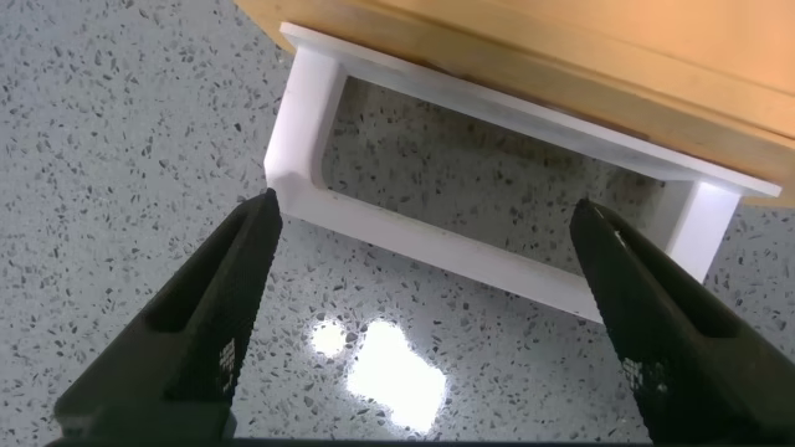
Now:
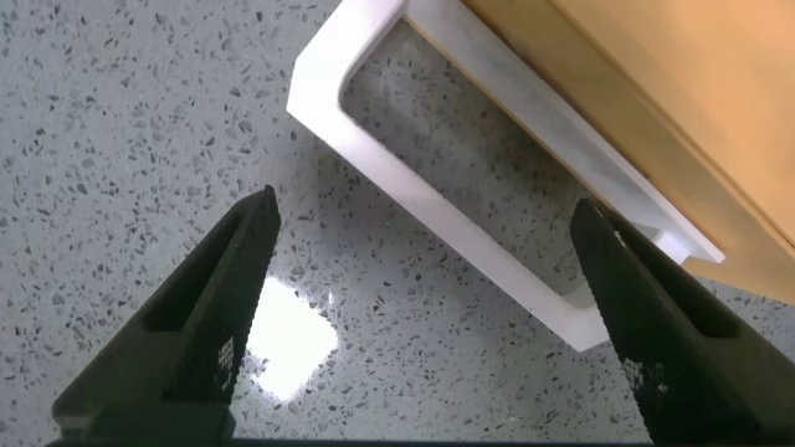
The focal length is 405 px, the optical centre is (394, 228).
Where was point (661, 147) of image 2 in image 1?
[638, 109]
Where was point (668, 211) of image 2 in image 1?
[687, 164]
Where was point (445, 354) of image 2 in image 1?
[522, 373]
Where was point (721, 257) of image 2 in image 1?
[776, 190]
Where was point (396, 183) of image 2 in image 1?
[394, 236]
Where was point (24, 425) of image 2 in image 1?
out of view
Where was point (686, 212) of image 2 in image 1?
[710, 157]
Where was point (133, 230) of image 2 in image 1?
hidden
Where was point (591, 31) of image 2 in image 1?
[503, 35]
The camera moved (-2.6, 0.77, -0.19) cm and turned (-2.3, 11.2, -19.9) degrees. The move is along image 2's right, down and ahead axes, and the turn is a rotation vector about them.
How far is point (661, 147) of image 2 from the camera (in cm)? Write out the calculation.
Same point in image 1: (638, 109)
Lens distortion: small
With the camera's turn undone = (638, 109) rotated by (2.3, -11.2, 19.9) degrees = (568, 174)
Shift in x = 568 - 661 = -93 px
Pixels from centre = 568 - 394 = 174 px
Depth = (focal length * move right - pixels from centre * move ahead) / shift = (405 * (-2.6) - 174 * (-0.19)) / (-93) = (-1053 - (-33.06)) / (-93) = -1019.94 / (-93) = 11.0 cm
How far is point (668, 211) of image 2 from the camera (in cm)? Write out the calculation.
Same point in image 1: (687, 164)
Lens distortion: small
With the camera's turn undone = (687, 164) rotated by (2.3, -11.2, 19.9) degrees = (588, 235)
Shift in x = 588 - 668 = -80 px
Pixels from centre = 588 - 394 = 194 px
Depth = (focal length * move right - pixels from centre * move ahead) / shift = (405 * (-2.6) - 194 * (-0.19)) / (-80) = (-1053 - (-36.86)) / (-80) = -1016.14 / (-80) = 12.7 cm
